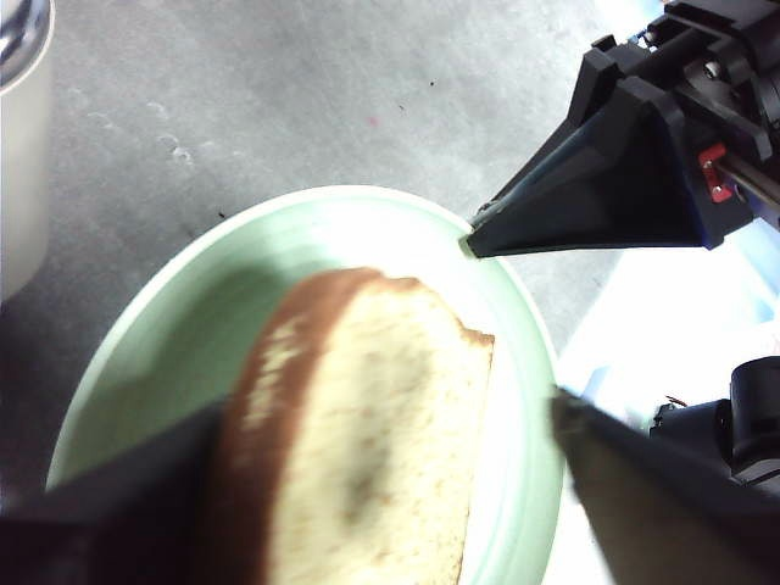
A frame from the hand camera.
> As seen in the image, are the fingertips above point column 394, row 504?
yes
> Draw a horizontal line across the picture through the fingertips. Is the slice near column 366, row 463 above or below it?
below
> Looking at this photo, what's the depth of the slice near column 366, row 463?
103 millimeters
